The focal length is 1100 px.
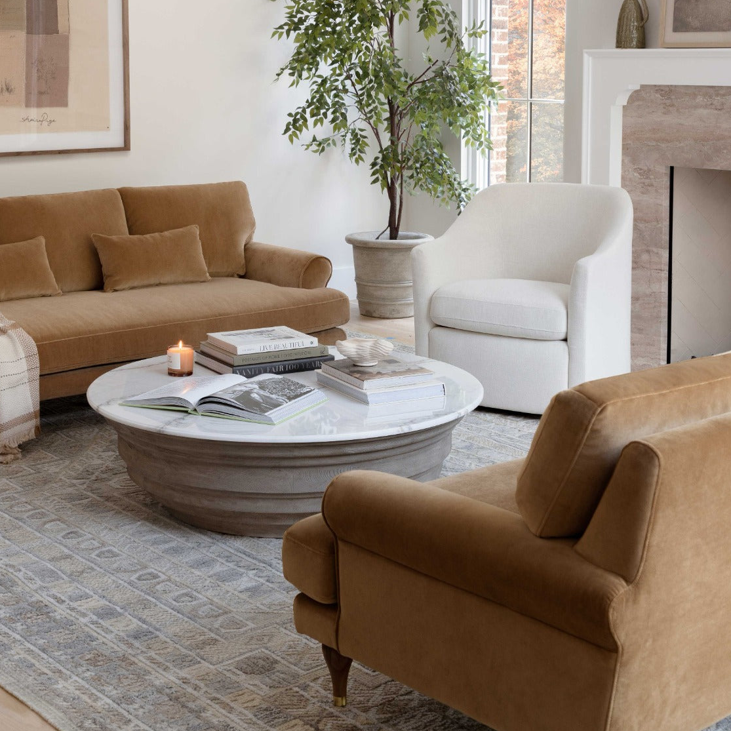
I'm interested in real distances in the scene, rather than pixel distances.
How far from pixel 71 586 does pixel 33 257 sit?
2.09 m

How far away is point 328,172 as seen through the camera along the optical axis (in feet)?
21.2

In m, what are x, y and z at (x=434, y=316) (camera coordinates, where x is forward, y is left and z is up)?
(4.43, -0.28, 0.20)

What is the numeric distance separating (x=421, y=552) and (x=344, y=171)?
4899 millimetres

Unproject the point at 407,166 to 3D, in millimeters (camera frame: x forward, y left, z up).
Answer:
(5989, -228, 1079)

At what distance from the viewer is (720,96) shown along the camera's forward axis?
15.5 ft

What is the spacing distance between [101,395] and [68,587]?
0.69 meters

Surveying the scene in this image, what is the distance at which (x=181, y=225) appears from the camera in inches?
201

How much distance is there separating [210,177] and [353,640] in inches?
167

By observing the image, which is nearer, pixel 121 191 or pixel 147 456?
pixel 147 456

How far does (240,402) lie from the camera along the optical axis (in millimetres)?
3061

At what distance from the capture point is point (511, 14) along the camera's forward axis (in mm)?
6143

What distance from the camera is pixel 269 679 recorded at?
92.0 inches

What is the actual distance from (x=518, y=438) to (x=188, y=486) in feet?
4.65

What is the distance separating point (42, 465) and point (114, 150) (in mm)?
2257

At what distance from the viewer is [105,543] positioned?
3097 mm

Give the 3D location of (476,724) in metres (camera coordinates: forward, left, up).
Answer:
(2.17, -0.22, -0.71)

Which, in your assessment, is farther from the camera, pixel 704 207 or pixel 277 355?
pixel 704 207

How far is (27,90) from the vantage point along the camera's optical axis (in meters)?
5.12

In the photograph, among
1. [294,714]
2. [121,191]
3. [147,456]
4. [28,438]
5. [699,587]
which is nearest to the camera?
[699,587]

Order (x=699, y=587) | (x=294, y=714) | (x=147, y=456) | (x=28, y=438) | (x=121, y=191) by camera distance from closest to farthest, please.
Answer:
(x=699, y=587)
(x=294, y=714)
(x=147, y=456)
(x=28, y=438)
(x=121, y=191)

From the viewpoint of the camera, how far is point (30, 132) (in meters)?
5.18

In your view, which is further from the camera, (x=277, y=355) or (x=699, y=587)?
(x=277, y=355)
